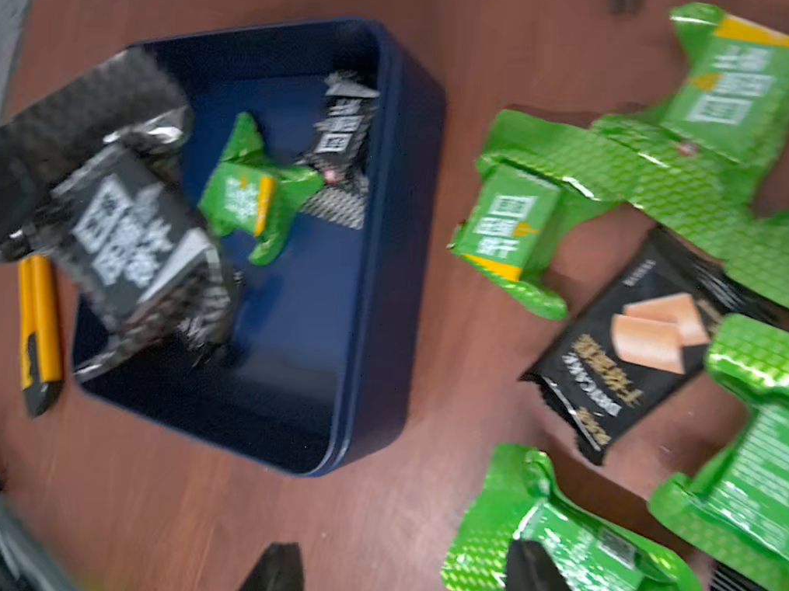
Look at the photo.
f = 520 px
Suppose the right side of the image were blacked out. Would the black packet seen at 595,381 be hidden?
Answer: yes
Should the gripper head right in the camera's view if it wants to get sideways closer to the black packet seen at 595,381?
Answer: yes
